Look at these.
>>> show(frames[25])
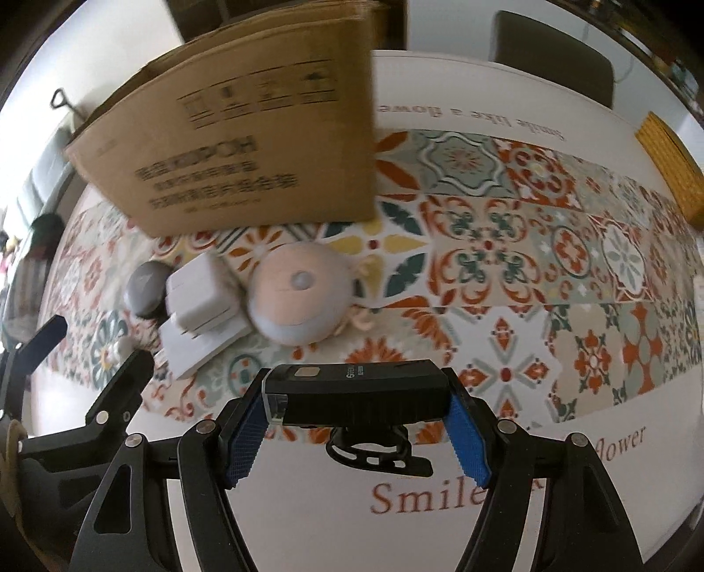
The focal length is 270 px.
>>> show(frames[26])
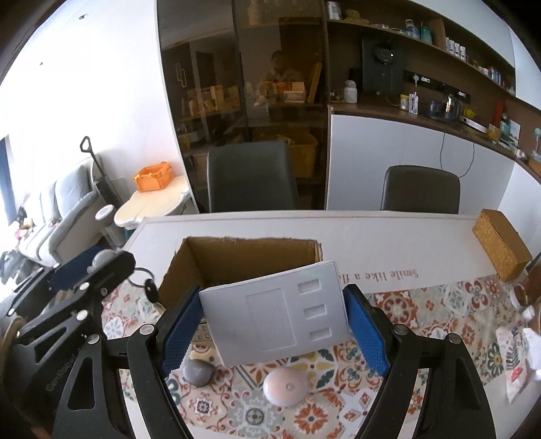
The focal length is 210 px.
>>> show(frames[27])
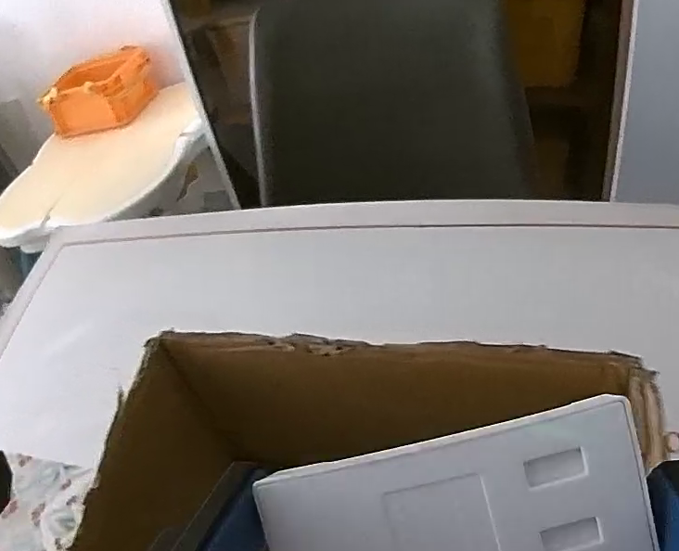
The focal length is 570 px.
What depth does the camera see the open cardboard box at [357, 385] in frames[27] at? About 26.4 centimetres.
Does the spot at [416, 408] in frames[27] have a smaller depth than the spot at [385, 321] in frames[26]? No.
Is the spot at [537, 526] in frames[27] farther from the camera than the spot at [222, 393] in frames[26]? No.
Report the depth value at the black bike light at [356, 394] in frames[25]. About 9.3 centimetres.
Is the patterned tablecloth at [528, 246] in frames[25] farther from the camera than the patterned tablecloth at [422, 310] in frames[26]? No.
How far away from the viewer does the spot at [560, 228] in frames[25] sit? About 19.5 centimetres.
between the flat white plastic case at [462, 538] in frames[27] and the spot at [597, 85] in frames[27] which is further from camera The spot at [597, 85] in frames[27].
